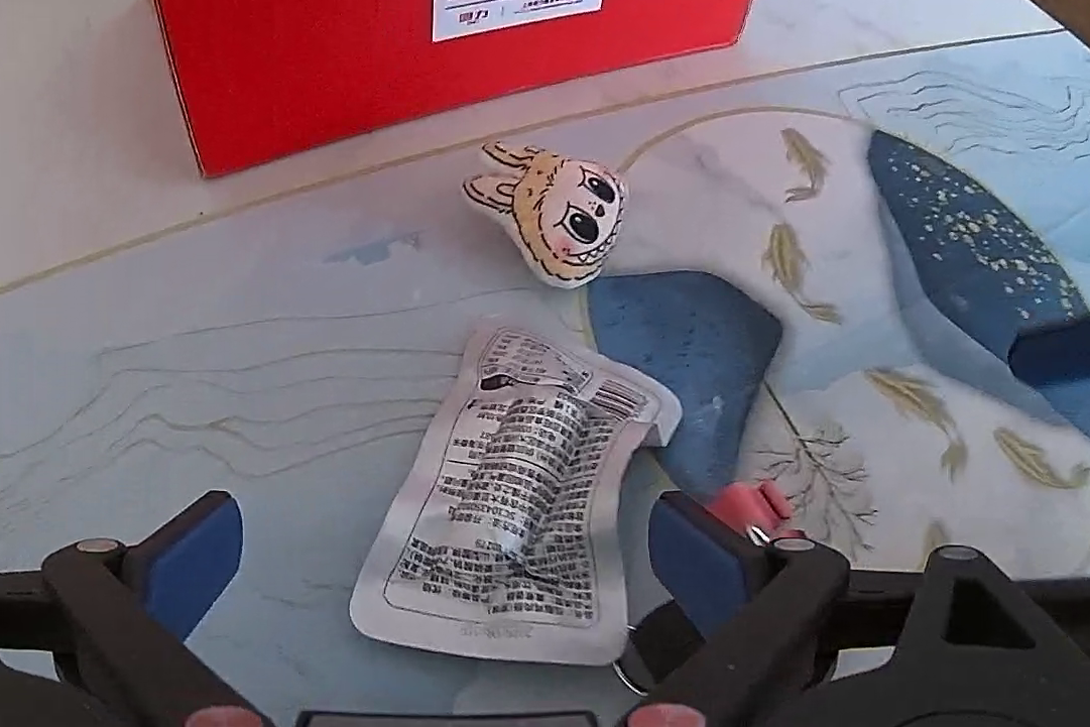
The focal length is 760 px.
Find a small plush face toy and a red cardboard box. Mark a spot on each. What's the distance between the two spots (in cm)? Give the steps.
Small plush face toy: at (556, 225), depth ≈ 24.1 cm
Red cardboard box: at (455, 22), depth ≈ 27.8 cm
Offset across the image ≈ 9.1 cm
Depth offset = 27.8 - 24.1 = 3.7 cm
Total distance = √(offset across the image² + depth offset²) = √(9.1² + 3.7²) = 9.8 cm
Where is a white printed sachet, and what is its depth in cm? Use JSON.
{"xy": [514, 508], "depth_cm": 18.9}
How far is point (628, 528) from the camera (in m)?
0.20
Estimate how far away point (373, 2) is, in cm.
25.7
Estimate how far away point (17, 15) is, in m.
0.40
